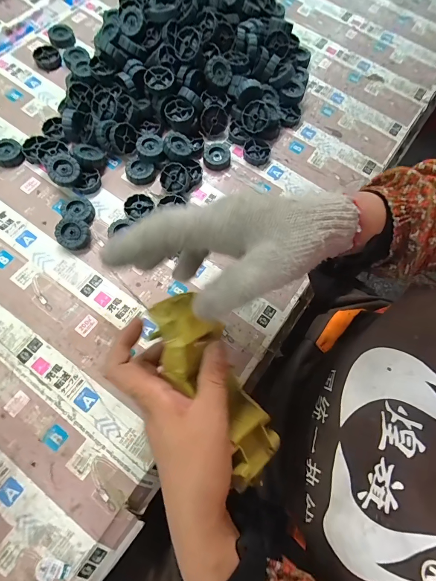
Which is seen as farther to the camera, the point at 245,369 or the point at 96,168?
the point at 96,168

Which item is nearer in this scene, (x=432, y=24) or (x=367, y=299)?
(x=367, y=299)

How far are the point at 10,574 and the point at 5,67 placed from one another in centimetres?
64.7

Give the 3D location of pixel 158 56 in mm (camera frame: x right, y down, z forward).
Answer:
(-83, -324, 430)

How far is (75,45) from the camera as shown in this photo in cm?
50.0

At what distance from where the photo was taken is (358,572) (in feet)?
0.684

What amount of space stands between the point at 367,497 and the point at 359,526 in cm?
2.0

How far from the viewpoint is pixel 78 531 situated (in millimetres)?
294

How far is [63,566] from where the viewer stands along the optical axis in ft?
0.938

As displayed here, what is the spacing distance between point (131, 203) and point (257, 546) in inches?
14.95

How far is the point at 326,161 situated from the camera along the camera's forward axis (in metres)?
0.457

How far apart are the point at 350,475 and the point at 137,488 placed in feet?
0.668

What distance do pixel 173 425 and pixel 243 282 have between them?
0.115 meters

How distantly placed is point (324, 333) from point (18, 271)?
1.279 ft

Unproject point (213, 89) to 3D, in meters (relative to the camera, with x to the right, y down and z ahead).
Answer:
(-0.006, -0.292, 0.450)

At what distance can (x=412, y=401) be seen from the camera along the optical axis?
0.234m

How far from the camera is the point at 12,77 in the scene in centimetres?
47.0

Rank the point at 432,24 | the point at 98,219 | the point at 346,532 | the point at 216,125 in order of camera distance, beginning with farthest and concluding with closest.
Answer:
the point at 432,24 → the point at 216,125 → the point at 98,219 → the point at 346,532

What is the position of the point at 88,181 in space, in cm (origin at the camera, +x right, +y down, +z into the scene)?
(-17.3, -14.6, 41.3)

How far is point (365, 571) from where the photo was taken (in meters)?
0.204

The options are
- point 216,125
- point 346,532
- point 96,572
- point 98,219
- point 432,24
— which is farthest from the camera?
point 432,24

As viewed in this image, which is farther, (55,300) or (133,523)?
(55,300)

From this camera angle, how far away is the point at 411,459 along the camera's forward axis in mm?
224
